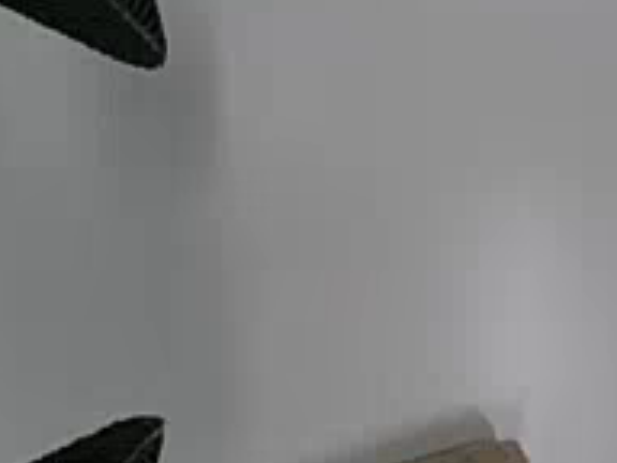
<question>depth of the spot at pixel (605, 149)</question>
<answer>306 mm</answer>
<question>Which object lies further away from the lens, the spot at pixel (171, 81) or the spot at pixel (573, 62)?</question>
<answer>the spot at pixel (573, 62)</answer>
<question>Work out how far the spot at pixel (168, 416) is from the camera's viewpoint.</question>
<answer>270 mm</answer>
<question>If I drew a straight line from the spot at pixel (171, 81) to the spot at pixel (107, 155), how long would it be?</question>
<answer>31 mm</answer>
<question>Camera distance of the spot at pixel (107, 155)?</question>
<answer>236 mm</answer>
